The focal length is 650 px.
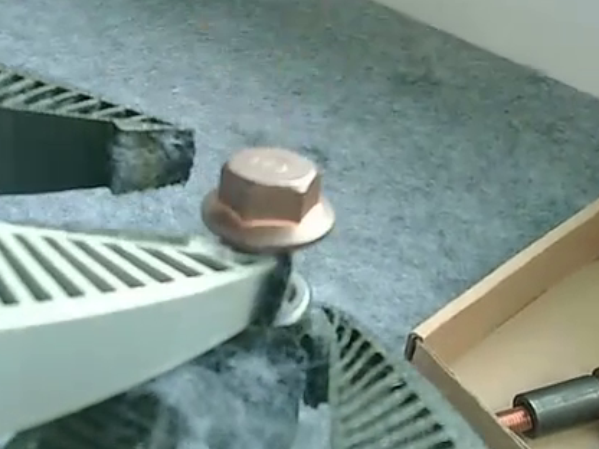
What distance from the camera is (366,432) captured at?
0.308 ft

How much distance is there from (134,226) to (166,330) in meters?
0.267

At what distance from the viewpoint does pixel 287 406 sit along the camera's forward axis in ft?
0.373

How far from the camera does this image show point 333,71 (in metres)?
0.475

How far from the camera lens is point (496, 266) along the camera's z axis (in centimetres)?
34.0

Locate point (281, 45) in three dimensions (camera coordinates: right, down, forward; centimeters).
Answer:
(-1.4, -14.1, 50.2)

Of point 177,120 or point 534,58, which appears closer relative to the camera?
point 177,120

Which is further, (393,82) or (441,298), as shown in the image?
(393,82)

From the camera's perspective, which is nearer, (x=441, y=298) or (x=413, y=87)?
(x=441, y=298)

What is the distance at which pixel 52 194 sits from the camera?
36.0 centimetres

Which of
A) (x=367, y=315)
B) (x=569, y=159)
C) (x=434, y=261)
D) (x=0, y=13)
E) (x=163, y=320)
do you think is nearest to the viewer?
(x=163, y=320)

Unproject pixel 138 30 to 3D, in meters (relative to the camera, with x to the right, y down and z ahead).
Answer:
(-0.128, -0.154, 0.507)

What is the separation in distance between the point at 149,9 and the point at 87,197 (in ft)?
0.795

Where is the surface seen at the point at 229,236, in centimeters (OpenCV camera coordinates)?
(-1.1, 0.2, 10.2)

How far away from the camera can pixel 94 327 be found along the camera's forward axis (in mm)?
81

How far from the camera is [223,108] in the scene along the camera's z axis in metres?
0.432

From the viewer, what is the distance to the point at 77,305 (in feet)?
0.262

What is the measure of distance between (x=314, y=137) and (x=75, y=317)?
0.343 meters

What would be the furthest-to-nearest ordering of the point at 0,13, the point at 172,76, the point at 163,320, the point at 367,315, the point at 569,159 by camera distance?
the point at 0,13 > the point at 172,76 > the point at 569,159 > the point at 367,315 > the point at 163,320

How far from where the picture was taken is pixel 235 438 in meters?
0.112

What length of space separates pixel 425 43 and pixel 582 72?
119 millimetres

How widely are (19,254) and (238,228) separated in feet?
0.106
